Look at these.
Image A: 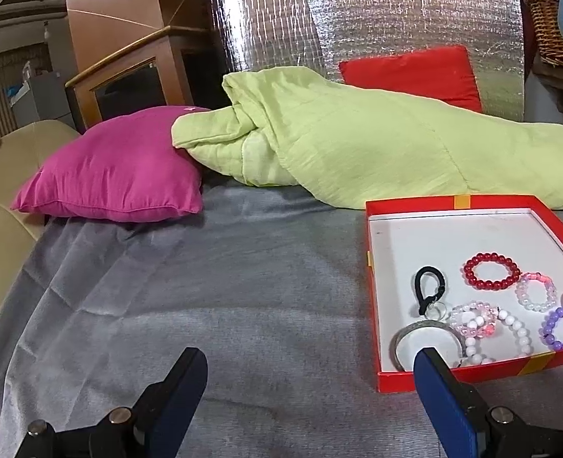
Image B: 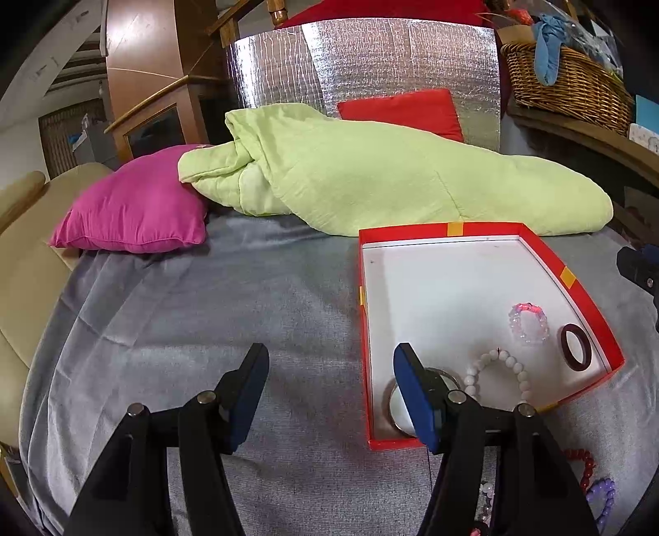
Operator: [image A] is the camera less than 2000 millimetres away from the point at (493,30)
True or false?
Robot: true
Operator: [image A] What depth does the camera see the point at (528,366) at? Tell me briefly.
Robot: I'd estimate 173 millimetres.
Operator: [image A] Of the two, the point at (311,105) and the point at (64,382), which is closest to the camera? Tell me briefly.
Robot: The closer one is the point at (64,382).
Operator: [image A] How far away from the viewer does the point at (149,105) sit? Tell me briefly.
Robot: Roughly 883 millimetres.
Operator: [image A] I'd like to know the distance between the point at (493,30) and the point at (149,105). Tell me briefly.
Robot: ~1114 millimetres
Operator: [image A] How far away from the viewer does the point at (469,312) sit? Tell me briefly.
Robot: Somewhere near 251 millimetres.
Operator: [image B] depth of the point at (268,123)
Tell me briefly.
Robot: It's about 369 millimetres away.
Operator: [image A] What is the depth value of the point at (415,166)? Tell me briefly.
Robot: About 425 millimetres.
